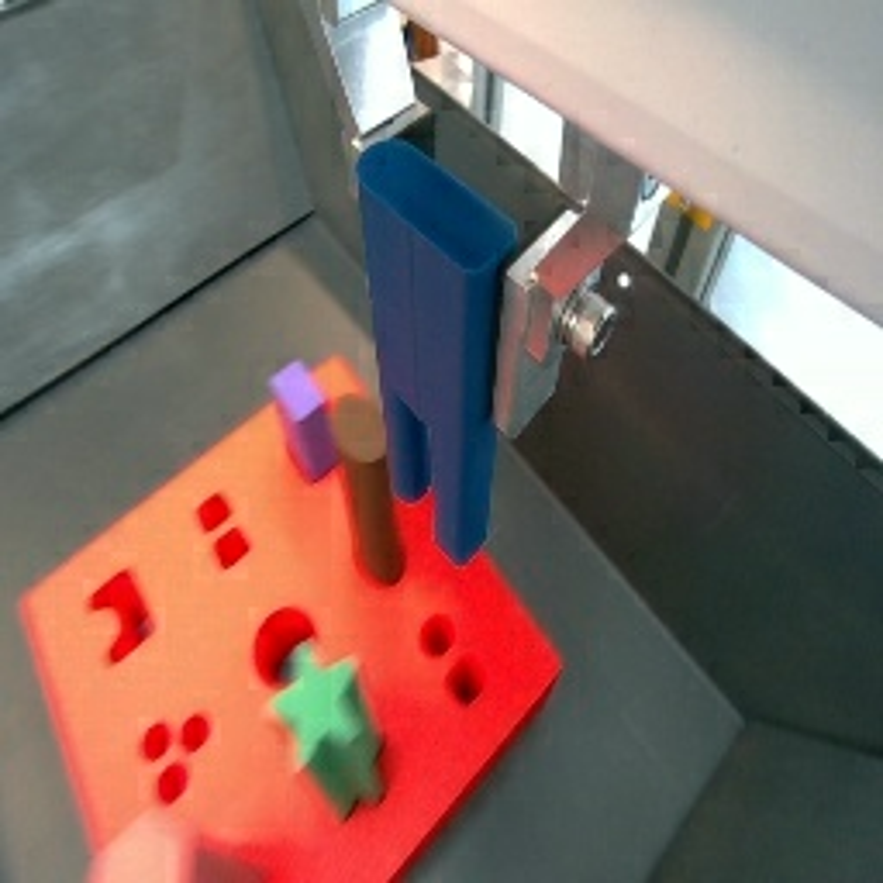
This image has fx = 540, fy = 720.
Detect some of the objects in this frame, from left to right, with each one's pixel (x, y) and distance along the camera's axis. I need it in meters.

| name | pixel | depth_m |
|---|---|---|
| red peg board | [156, 646] | 0.309 |
| green star peg | [329, 719] | 0.195 |
| brown cylinder peg | [356, 425] | 0.251 |

